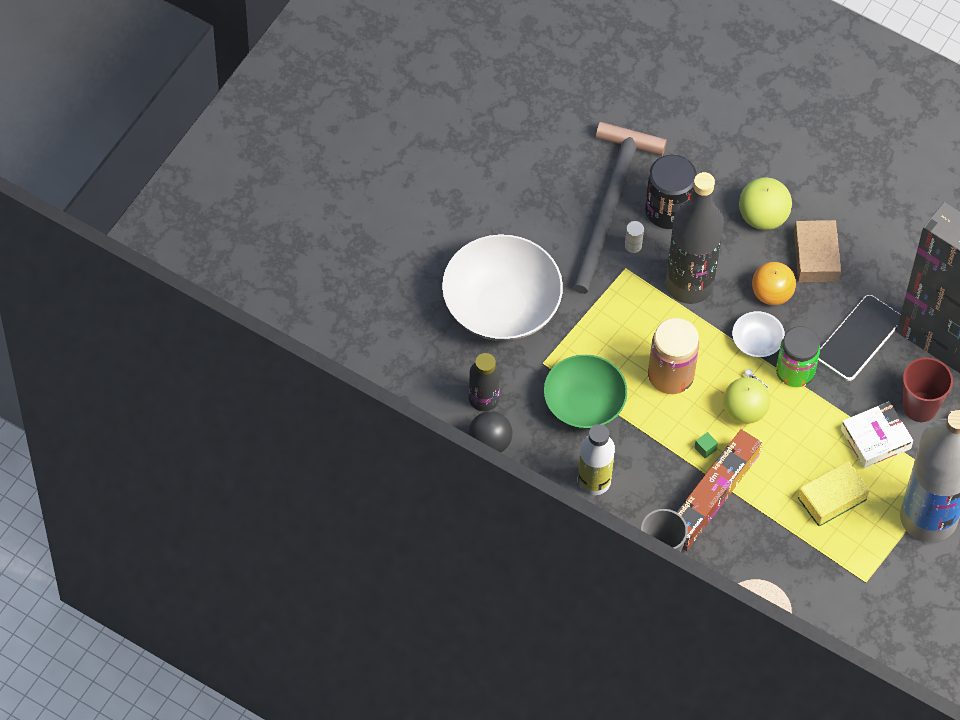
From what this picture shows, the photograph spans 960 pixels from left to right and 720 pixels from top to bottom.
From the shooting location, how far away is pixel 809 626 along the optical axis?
4.516 meters

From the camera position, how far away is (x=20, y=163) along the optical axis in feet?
19.052

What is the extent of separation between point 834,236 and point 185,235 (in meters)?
1.017

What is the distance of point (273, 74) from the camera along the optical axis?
552.6cm

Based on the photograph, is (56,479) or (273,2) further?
(273,2)

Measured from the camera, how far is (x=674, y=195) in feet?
17.413

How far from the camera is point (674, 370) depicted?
518.1cm

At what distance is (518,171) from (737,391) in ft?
1.784

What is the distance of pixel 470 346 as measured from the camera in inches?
208.33

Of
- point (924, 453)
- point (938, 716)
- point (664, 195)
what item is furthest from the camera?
point (664, 195)

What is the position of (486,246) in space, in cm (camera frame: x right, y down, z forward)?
(1.0, -17.7, 533.2)

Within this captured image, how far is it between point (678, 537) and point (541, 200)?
0.654 metres

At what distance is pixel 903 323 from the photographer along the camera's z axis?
528.4 cm

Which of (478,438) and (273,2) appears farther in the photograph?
(273,2)

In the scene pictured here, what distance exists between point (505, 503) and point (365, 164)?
0.928 meters

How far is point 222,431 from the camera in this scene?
505.6cm

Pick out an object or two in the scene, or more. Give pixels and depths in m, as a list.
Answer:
- hammer [612, 193]: 5.400 m
- cylinder [634, 237]: 5.336 m

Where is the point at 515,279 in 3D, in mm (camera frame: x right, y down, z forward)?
(55, -126, 5344)
